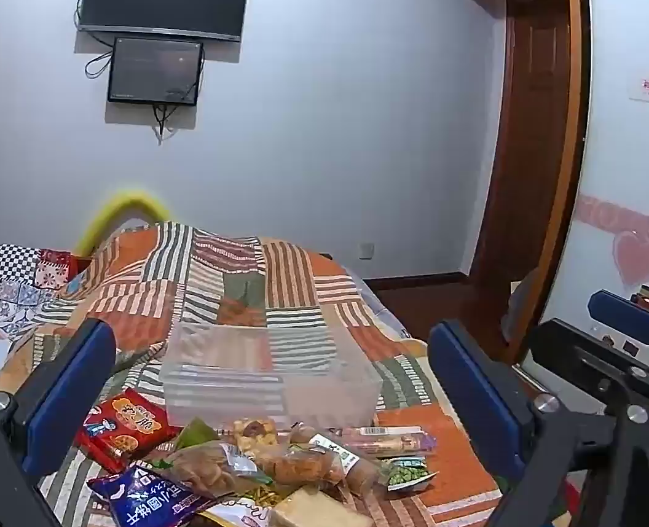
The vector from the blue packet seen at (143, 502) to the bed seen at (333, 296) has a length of 70 cm.
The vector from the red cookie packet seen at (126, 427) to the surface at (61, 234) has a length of 152 cm.
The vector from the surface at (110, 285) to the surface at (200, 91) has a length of 114 cm.
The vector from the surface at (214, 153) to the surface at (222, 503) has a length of 159 cm.
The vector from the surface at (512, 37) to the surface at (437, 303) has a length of 182 cm.
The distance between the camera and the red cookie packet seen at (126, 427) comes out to 35 cm.
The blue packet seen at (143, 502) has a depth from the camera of 24 cm.
